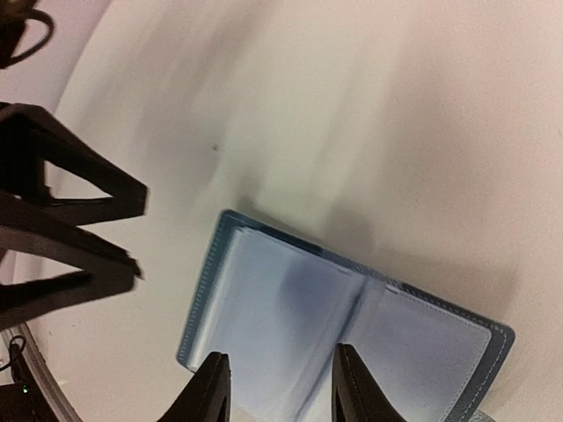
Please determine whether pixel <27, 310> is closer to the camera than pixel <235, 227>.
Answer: Yes.
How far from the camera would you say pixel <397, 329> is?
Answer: It's about 12.7 centimeters away.
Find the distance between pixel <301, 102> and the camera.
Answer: About 16.7 centimeters from the camera.
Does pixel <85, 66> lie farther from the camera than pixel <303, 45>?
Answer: Yes.
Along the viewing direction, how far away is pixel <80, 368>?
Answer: I'd estimate 24.4 centimeters.
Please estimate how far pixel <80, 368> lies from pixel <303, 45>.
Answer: It's about 36.0 centimeters.
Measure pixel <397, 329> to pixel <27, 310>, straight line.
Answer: It's about 15.6 centimeters.
